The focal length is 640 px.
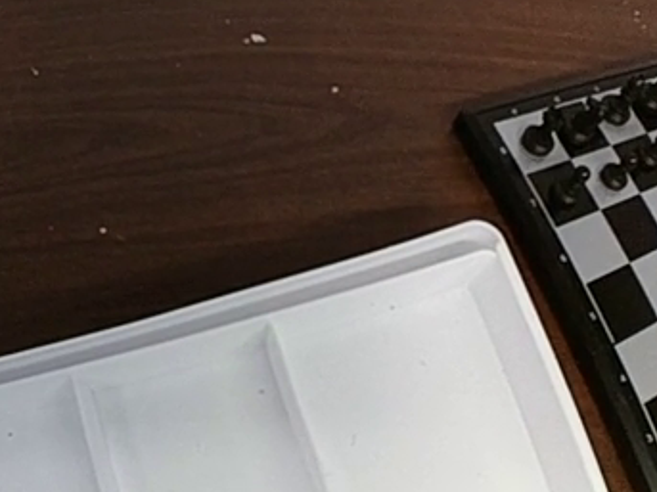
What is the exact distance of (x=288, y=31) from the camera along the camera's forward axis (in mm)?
358

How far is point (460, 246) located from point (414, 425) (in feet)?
0.26

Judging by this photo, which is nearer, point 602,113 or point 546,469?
point 546,469

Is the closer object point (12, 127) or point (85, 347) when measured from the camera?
point (85, 347)

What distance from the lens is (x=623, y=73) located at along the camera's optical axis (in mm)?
362

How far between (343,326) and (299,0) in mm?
203

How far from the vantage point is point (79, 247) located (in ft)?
0.94

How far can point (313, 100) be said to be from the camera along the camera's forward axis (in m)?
0.34

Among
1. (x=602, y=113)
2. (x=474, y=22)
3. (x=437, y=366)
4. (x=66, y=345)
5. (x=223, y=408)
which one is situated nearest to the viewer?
(x=66, y=345)

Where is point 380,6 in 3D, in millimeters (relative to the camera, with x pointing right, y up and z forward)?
(33, 146, 376)

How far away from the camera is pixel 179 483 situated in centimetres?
24.8

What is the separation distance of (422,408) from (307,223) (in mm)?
103

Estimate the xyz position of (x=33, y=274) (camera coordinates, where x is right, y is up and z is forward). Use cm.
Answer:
(-13.7, -1.4, 27.8)

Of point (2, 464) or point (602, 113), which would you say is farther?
point (602, 113)

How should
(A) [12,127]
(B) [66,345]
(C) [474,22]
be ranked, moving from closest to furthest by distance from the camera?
(B) [66,345] < (A) [12,127] < (C) [474,22]

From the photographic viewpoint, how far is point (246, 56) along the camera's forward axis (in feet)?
1.14

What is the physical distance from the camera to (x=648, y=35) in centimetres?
40.7

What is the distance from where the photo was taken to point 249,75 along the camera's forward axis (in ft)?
1.12

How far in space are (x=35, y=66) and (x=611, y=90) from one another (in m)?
0.34

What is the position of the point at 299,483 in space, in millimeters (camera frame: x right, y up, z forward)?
(-11, -99, 256)

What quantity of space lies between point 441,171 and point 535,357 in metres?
0.12

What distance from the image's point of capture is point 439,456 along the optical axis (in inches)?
10.55

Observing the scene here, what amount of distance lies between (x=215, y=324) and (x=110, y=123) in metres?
0.14
